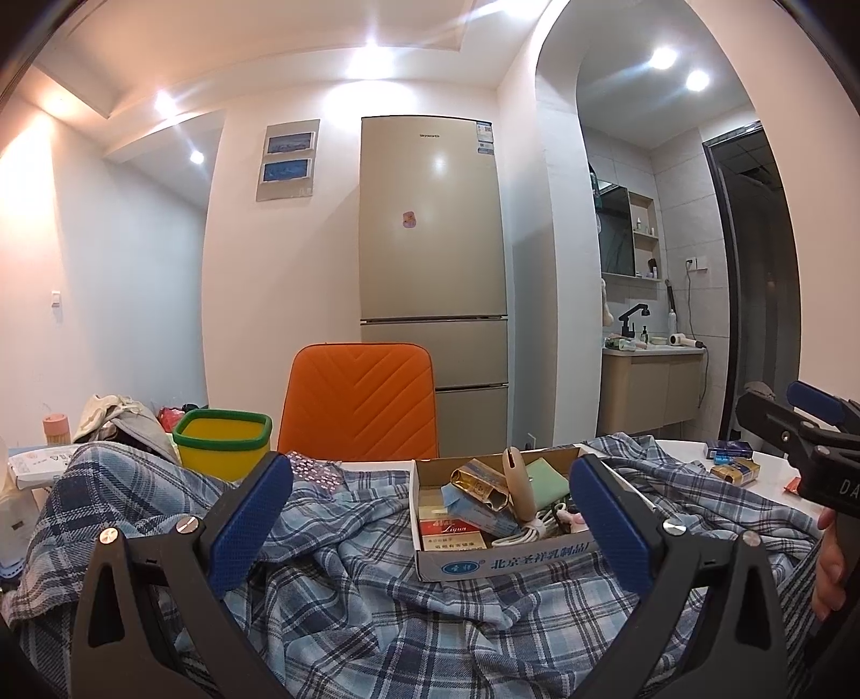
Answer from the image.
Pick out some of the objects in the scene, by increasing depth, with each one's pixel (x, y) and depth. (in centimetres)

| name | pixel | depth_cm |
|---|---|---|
| cardboard box | [431, 565] | 23.4 |
| beige computer mouse | [520, 488] | 28.3 |
| gold small packet | [475, 478] | 28.9 |
| white cable | [545, 525] | 29.1 |
| yellow green plastic bin | [224, 444] | 33.5 |
| green paper | [549, 486] | 34.9 |
| orange chair | [360, 402] | 71.4 |
| beige refrigerator | [432, 272] | 110.3 |

